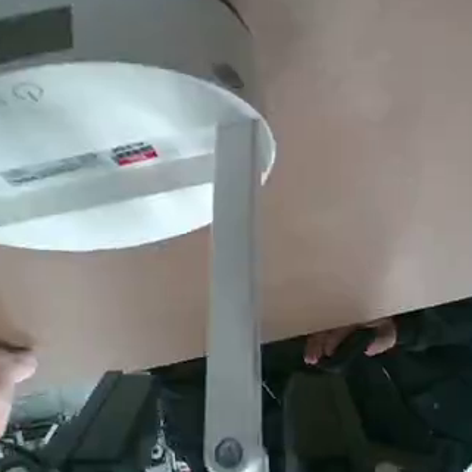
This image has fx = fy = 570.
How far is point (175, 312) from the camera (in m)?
0.479
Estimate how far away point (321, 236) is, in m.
0.376
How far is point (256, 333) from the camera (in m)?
0.146
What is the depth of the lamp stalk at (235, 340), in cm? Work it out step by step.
True span ≈ 1.3 cm
Opposite edges: (207, 342), (260, 340)
Span in the image = sqrt((260 - 207)^2 + (342 - 340)^2) = 53 px
Depth = focal length * true span / span in the image = 570 * 1.3 / 53 = 14.0 cm
